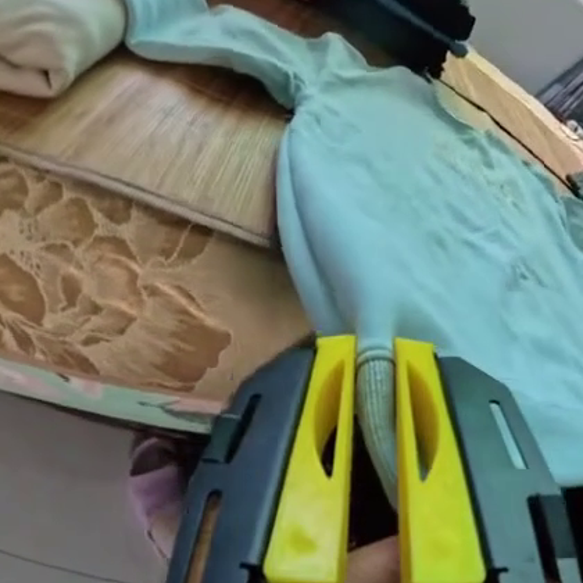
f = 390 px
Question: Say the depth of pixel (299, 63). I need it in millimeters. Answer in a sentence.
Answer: Along the camera's viewing axis, pixel (299, 63) is 599 mm out.

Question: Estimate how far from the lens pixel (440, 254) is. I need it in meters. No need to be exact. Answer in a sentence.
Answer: Pixel (440, 254) is at a depth of 0.45 m.

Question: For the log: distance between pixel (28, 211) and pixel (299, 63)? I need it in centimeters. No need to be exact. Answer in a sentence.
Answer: The segment joining pixel (28, 211) and pixel (299, 63) has a length of 48 cm.

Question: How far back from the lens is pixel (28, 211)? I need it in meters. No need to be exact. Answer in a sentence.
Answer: Measured from the camera, pixel (28, 211) is 0.30 m away.

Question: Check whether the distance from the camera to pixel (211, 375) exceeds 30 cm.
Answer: Yes

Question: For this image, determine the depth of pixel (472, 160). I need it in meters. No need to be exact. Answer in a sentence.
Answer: Pixel (472, 160) lies at roughly 0.72 m from the camera.

